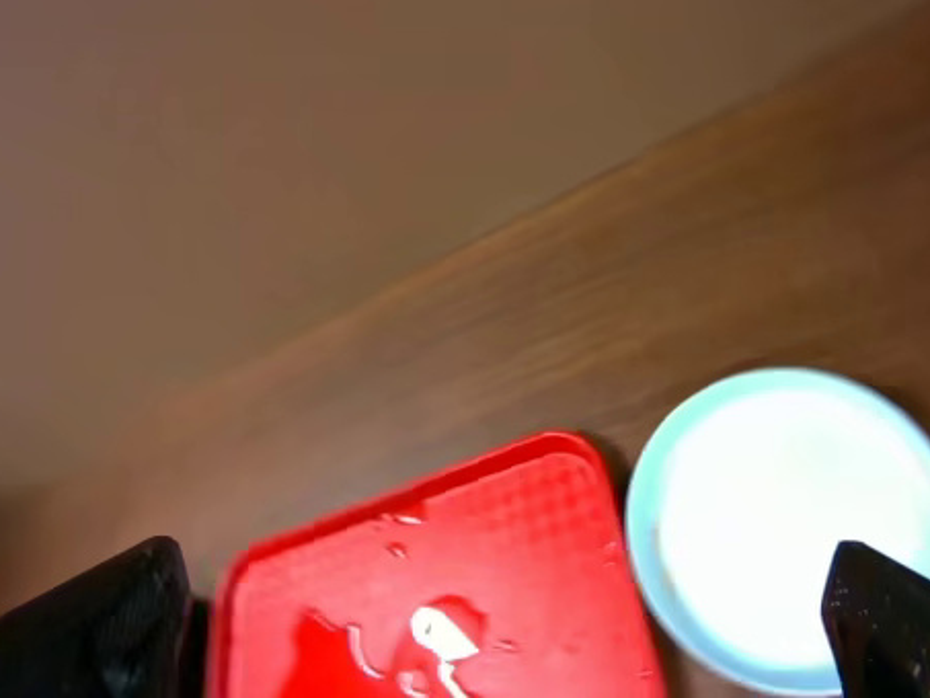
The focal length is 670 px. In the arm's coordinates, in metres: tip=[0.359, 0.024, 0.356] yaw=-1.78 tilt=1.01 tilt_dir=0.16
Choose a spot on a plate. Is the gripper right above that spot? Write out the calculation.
Plate: pixel (791, 464)
Where the gripper would land: (830, 645)
Gap right in the image ≈ -0.002 m
Gap up in the image ≈ 0.103 m
Image right, in the arm's axes = (cos(yaw), sin(yaw)) = (cos(-1.78), sin(-1.78)) = (-0.208, -0.978)
Image up, in the arm's axes = (-sin(yaw), cos(yaw)) = (0.978, -0.208)
Move = gap right × image right + gap up × image up = -0.002 × (-0.208, -0.978) + 0.103 × (0.978, -0.208) = (0.101, -0.019) m
New position = tip + move = (0.359, 0.024) + (0.101, -0.019) = (0.460, 0.005) m
Distance to move = √(0.101² + (-0.019)²) = 0.103 m
Lined up (within 0.02 m)? 0.103 ≥ 0.02, so no
